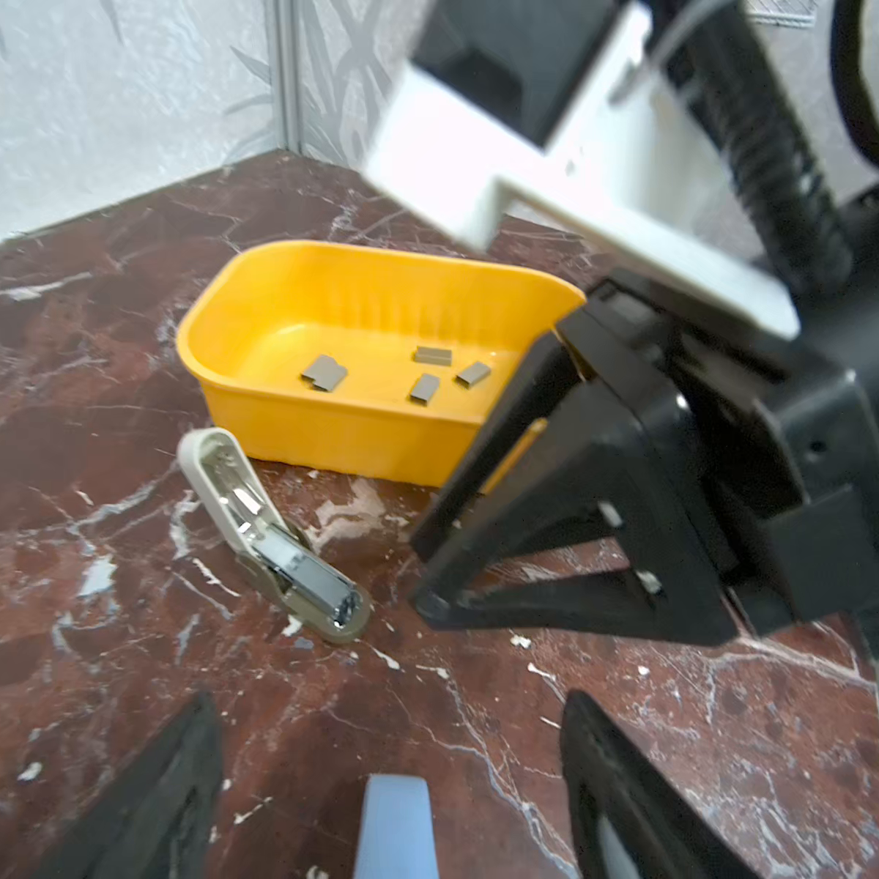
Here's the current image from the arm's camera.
In a left-to-right mirrored copy of this picture, which half holds the beige stapler at (x=275, y=540): right or left? right
Suppose the beige stapler at (x=275, y=540) gets bumped rightward in the photo. Does that move it toward the centre? yes
